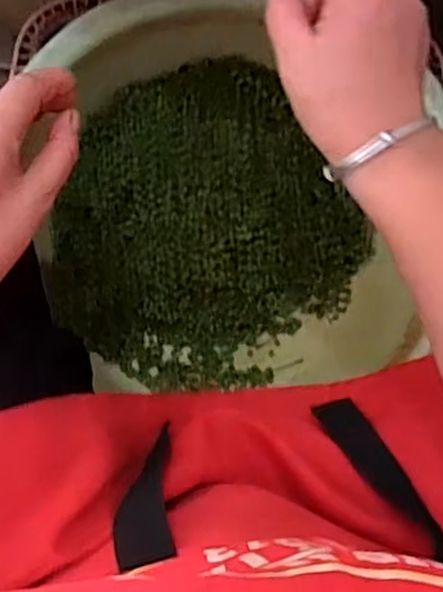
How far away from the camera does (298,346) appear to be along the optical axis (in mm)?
698

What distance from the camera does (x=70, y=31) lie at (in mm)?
577

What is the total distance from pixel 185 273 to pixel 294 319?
0.398ft

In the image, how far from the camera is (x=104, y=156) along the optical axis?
650 millimetres

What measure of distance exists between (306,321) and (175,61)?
0.875 ft

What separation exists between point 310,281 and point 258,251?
2.47 inches

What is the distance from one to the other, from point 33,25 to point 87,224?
16.9cm

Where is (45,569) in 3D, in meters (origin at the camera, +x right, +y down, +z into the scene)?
(-0.096, 0.149, 0.380)

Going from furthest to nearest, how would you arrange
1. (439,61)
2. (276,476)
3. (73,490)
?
(439,61)
(276,476)
(73,490)

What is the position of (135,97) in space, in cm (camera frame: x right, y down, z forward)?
(-7.9, -17.5, 65.2)

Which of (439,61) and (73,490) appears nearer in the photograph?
(73,490)

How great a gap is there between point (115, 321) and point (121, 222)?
0.295ft

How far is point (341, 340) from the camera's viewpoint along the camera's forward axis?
0.695 metres

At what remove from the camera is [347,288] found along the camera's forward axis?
27.87 inches

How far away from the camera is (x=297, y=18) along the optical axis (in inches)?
15.28

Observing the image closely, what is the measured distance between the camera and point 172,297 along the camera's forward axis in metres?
0.652

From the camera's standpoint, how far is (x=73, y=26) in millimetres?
576

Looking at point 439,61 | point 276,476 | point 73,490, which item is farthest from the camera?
point 439,61

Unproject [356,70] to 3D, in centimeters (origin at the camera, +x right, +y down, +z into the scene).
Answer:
(6.2, -10.7, 36.8)

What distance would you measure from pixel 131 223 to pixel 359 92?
31.4 centimetres

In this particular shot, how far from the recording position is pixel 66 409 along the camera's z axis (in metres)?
0.437
